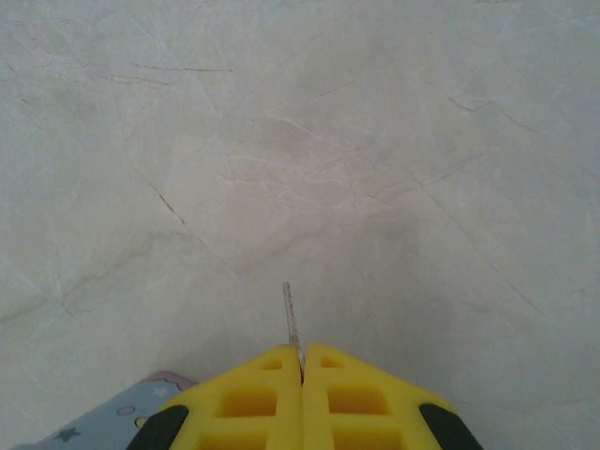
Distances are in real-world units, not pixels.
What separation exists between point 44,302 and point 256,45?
0.15 metres

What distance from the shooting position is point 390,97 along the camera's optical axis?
5.45 inches

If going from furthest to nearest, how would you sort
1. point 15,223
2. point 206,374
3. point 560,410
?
1. point 15,223
2. point 206,374
3. point 560,410

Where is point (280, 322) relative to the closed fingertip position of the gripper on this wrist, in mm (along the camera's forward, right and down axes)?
(51, -7, 3)

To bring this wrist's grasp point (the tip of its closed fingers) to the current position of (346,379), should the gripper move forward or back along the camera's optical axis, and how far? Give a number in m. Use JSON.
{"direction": "back", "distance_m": 0.020}

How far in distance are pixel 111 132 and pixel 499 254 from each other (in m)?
0.17

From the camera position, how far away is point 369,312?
137mm

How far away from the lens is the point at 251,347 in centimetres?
14.6

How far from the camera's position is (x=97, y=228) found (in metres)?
0.16

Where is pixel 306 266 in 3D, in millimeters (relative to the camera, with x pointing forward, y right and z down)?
(143, 4, 16)

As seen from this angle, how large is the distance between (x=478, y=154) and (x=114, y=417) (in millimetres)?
145

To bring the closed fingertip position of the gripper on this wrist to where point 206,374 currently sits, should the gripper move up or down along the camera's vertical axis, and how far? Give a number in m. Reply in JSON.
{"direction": "down", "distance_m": 0.025}

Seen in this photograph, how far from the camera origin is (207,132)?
0.15m

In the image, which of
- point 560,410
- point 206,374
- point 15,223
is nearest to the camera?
point 560,410

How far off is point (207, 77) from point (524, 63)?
12.1 centimetres

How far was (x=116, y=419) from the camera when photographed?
10.4 centimetres

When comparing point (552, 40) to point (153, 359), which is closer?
point (552, 40)

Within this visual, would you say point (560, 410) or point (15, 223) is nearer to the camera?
point (560, 410)

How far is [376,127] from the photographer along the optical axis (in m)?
0.14

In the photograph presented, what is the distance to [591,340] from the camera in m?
0.12

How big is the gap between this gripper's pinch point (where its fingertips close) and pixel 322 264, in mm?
53

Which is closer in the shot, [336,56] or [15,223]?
[336,56]

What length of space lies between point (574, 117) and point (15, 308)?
0.24m

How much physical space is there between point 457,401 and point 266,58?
0.489 ft

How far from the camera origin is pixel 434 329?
132mm

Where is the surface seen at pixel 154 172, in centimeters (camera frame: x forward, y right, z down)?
(15.8, -6.1, -2.3)

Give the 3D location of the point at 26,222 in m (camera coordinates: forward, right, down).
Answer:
(0.171, -0.126, -0.002)
